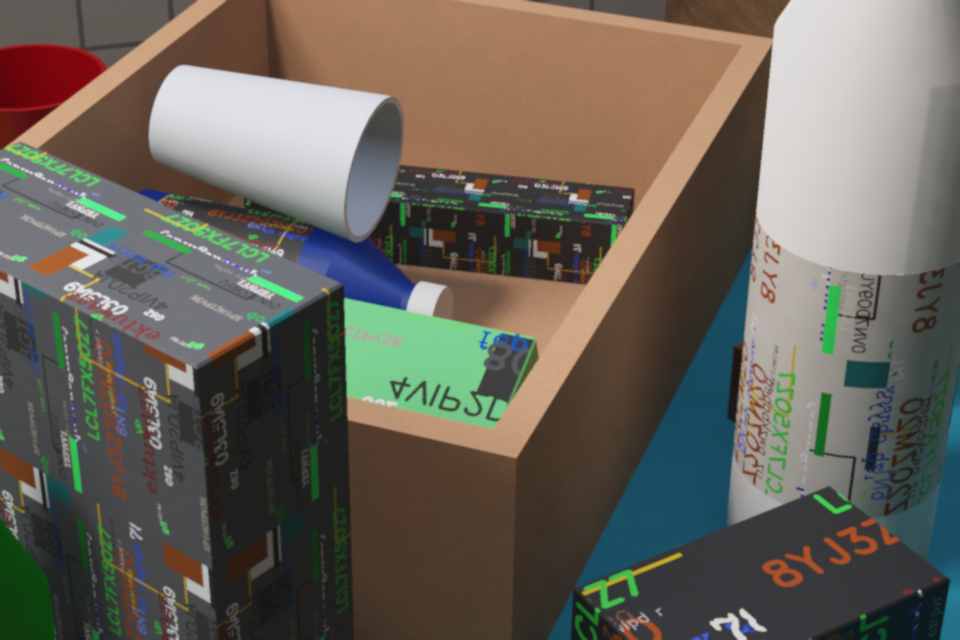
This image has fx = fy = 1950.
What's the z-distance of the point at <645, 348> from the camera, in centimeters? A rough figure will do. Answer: 86
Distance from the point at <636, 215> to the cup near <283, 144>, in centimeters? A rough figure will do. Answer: 17
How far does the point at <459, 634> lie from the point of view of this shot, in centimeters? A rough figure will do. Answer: 74
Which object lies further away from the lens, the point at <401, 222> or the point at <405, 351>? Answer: point at <401, 222>
